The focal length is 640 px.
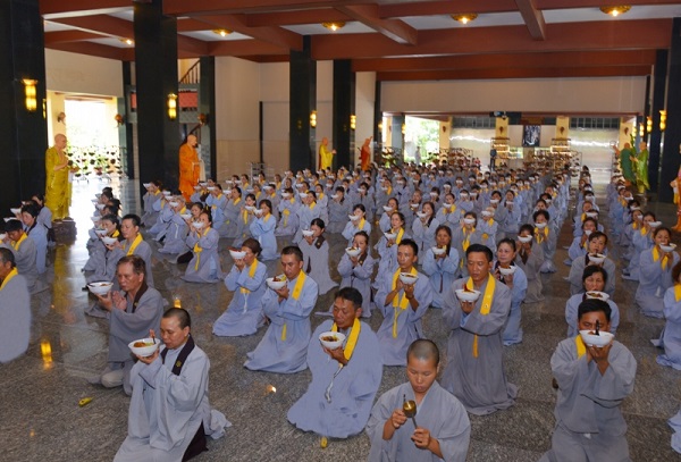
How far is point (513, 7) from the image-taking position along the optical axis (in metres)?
15.9

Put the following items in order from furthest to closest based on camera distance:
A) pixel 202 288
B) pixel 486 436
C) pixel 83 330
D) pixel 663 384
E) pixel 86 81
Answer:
pixel 86 81
pixel 202 288
pixel 83 330
pixel 663 384
pixel 486 436

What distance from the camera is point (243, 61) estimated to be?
29.9m

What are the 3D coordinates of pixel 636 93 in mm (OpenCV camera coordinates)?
(14530, -6749, 31594)

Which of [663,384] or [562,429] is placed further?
[663,384]

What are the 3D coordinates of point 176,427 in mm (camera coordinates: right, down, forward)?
(-1184, 1417, 4641)

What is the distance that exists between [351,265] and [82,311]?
3.82 metres

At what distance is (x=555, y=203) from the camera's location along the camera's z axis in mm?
15906

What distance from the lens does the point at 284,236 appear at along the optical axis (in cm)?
1558

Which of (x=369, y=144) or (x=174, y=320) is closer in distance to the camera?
(x=174, y=320)

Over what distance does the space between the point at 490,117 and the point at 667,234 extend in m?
36.4

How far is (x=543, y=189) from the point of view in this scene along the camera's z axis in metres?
21.4

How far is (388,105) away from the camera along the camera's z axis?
3588cm

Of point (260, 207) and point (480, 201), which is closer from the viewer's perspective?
point (260, 207)

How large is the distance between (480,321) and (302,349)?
6.84 feet

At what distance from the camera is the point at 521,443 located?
212 inches

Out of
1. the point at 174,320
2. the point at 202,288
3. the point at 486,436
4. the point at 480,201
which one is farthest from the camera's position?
the point at 480,201

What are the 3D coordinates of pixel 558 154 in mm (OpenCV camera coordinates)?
(11937, -4155, 35125)

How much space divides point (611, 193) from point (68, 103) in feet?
90.6

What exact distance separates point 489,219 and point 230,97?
63.5 feet

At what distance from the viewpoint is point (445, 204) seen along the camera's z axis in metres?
13.4

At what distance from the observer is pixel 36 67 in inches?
586

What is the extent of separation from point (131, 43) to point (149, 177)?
10.9 metres
